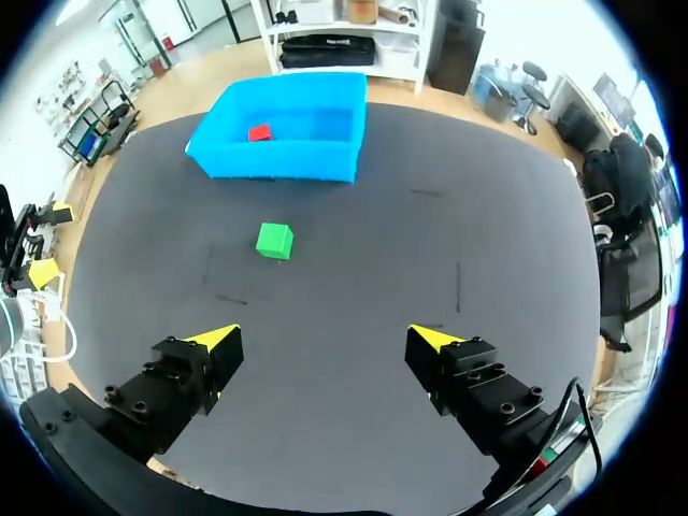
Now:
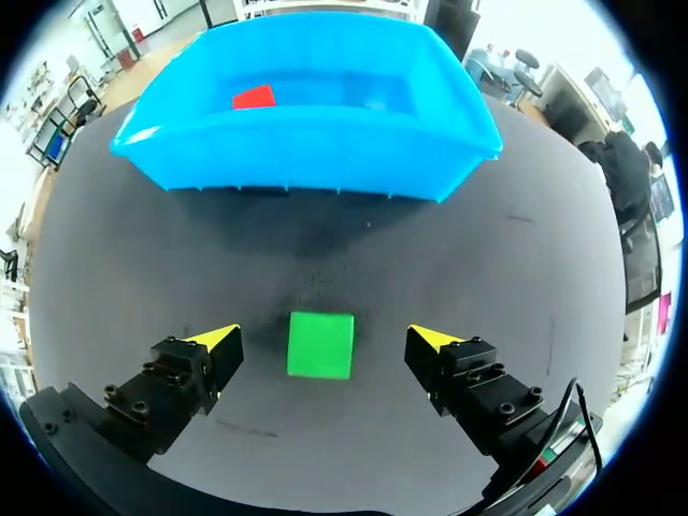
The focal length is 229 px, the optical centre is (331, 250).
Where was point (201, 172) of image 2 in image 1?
[233, 169]
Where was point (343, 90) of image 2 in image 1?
[314, 123]
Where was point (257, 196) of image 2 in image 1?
[260, 182]
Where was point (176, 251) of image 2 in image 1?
[216, 207]
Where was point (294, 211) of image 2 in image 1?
[277, 189]
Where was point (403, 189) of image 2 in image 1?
[330, 176]
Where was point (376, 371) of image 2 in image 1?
[305, 265]
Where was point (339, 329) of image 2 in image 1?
[282, 230]
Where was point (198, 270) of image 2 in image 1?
[227, 216]
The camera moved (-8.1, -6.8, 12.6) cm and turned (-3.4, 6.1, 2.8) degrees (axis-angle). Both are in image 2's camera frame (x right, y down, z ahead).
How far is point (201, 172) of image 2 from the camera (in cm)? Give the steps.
Match in image 1: (233, 169)
Lens distortion: too large to triangulate
Depth ≈ 12.5 cm
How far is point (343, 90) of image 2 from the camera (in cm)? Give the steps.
Match in image 1: (314, 123)
Lens distortion: too large to triangulate
Depth ≈ 17.4 cm
